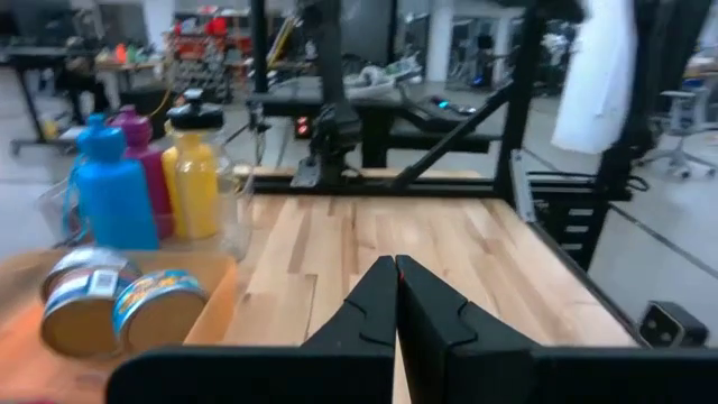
What's the z-distance of the surface at <166, 64> from the camera, in m? No need to be exact. Just the number. 4.6
How far from the camera would you say the surface at <229, 241> is, in m? No need to be exact. Just the number. 0.5
Distance of the surface at <641, 223> from the lens, in m? No need to be exact. Just the number. 2.7
